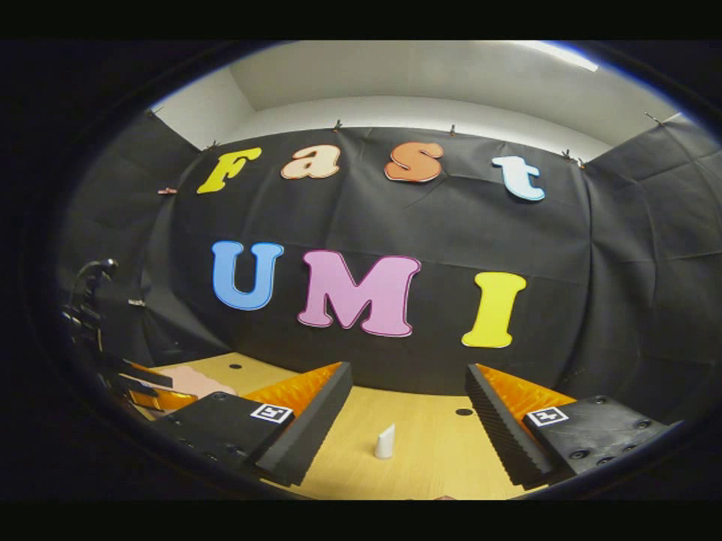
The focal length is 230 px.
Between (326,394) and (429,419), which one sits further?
(429,419)

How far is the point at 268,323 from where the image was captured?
78.7cm

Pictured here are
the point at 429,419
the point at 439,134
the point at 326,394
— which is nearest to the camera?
the point at 326,394

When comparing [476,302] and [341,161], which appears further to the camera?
[341,161]

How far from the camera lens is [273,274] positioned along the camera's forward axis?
786 mm

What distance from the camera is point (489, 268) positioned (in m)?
0.612

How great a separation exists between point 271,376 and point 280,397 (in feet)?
2.495

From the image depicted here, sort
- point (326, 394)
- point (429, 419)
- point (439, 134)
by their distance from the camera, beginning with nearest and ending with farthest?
point (326, 394) < point (429, 419) < point (439, 134)

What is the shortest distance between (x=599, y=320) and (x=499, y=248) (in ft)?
1.748

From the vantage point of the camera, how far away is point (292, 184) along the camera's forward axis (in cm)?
79.1

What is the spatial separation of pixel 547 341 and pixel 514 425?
2.532 ft

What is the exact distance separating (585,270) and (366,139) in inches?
39.87

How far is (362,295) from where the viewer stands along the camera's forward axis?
69.7cm

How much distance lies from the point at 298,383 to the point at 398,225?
63.9 centimetres

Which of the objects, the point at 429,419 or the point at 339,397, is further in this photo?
the point at 429,419

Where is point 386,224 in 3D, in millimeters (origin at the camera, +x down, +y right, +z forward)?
(-164, 76, 696)

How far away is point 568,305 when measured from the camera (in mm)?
525

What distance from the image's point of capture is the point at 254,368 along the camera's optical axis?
0.715m

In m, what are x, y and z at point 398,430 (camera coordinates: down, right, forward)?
(0.513, 0.075, 0.481)

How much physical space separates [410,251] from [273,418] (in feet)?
2.132

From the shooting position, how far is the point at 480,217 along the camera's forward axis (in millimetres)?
628

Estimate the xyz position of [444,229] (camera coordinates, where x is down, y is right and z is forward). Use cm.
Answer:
(-14.6, 24.7, 65.5)

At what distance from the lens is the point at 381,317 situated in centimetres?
68.1
